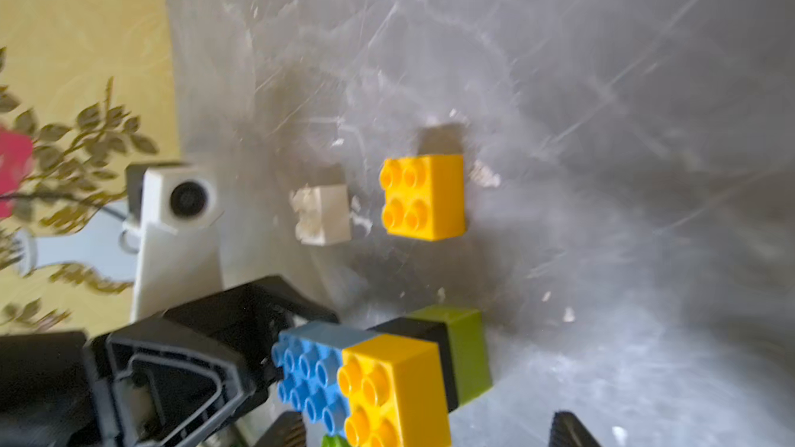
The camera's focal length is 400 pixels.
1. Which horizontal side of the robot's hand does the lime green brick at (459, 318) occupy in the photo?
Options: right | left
right
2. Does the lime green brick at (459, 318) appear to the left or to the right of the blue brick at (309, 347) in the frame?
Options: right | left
right
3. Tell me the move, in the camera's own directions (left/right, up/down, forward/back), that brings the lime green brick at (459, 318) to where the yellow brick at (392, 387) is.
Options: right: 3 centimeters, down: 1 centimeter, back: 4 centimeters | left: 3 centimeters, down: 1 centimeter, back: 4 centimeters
left: 3 centimeters, down: 1 centimeter, back: 4 centimeters
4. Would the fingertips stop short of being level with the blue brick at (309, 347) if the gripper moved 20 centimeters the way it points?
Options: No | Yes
No
